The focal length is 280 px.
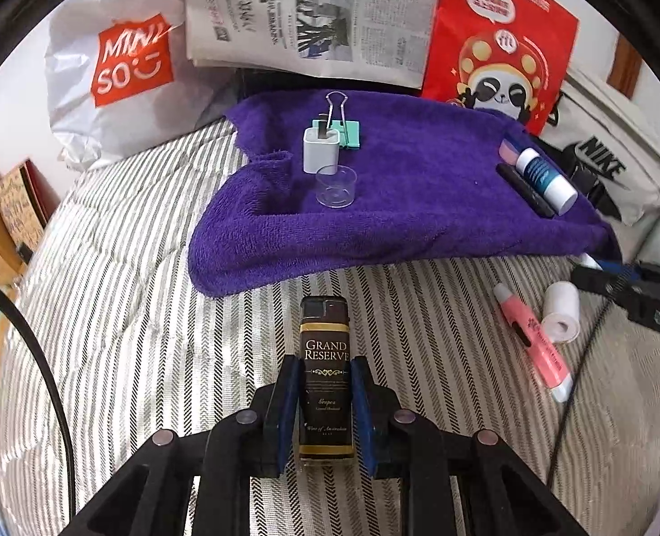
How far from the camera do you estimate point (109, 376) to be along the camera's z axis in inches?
4.20

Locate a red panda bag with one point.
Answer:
[499,47]

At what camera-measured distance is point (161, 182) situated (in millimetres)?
204

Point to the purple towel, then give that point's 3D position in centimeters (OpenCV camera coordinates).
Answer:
(418, 198), at (6.6, -5.3, 19.6)

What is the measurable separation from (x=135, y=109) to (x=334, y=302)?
0.26 metres

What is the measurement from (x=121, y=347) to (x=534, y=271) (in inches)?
11.10

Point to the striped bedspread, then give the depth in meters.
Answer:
[147, 341], 0.122 meters

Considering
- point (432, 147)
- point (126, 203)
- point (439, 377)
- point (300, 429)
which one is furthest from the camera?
point (432, 147)

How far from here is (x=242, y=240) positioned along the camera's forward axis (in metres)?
0.12

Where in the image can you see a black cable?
[49,376]

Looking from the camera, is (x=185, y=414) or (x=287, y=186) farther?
(x=287, y=186)

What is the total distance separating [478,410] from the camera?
0.11 meters

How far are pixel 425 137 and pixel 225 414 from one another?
0.30m

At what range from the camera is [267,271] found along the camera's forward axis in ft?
0.46

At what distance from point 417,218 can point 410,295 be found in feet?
0.14

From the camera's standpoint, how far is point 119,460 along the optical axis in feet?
0.27

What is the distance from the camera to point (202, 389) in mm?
111

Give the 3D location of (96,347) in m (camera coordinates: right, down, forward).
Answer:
(-0.138, 0.043, 0.115)

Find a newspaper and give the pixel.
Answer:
(310,22)

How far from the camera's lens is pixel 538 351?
124mm

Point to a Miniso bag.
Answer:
(125, 70)

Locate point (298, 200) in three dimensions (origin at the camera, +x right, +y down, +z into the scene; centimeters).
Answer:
(-2.1, -4.5, 17.8)

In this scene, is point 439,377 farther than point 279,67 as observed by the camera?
No
